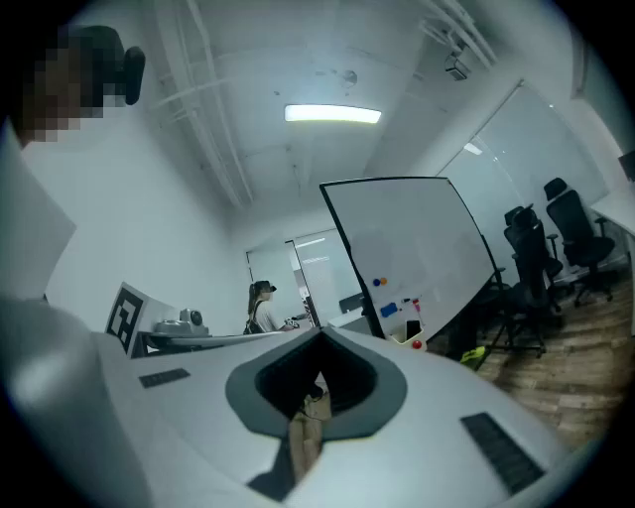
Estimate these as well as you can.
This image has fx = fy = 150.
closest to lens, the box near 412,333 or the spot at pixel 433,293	the box near 412,333
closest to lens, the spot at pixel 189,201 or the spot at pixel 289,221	the spot at pixel 189,201
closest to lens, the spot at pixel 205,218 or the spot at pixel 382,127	the spot at pixel 205,218
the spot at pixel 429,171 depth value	2.23 m
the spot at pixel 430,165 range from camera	2.15 m
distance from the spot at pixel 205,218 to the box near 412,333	2.64 m
